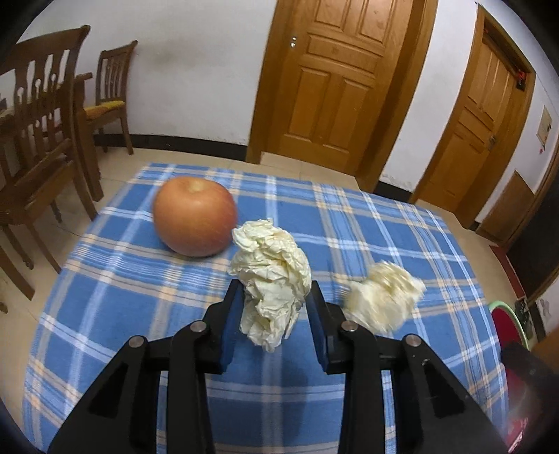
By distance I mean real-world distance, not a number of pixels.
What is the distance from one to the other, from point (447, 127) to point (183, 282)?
5.868 feet

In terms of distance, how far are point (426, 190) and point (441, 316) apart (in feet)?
6.469

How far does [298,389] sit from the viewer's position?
0.119m

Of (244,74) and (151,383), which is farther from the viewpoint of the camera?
(244,74)

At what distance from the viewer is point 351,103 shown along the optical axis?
1.293 meters

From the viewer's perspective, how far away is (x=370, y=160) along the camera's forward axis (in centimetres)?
144.1

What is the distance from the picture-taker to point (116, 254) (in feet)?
0.537

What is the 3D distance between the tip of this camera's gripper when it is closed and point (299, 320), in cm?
4.9

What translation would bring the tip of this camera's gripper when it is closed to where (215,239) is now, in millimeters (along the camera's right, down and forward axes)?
(-49, -28, 36)

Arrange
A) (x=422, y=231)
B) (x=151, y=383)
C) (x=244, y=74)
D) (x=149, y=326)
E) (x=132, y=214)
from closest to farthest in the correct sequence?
(x=151, y=383) < (x=149, y=326) < (x=132, y=214) < (x=422, y=231) < (x=244, y=74)

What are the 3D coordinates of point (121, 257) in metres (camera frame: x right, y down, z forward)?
(-0.147, 0.025, 0.163)

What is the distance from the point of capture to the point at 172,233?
152 mm

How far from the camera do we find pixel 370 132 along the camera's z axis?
1414 mm

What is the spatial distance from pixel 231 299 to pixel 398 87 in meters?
1.606

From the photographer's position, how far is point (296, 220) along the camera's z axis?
24.6 cm

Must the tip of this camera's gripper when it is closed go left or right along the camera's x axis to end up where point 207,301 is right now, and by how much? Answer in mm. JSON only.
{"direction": "left", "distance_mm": 54}

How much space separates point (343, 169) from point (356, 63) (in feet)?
2.877

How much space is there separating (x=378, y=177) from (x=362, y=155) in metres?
0.249

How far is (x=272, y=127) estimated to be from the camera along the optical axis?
1507 mm

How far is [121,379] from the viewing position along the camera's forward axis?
46mm

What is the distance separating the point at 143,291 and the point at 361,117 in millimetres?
1673

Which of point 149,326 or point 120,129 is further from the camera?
point 120,129

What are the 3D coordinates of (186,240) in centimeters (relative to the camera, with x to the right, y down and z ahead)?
(-7.0, 0.7, 15.6)

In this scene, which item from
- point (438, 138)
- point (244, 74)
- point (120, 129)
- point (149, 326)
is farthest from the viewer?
point (120, 129)

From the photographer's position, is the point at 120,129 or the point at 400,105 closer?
the point at 400,105

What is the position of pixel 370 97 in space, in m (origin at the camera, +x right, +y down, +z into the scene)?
(0.677, -0.970, 1.234)

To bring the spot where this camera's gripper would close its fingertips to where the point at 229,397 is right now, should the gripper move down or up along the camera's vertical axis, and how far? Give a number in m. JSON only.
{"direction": "down", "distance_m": 0.074}
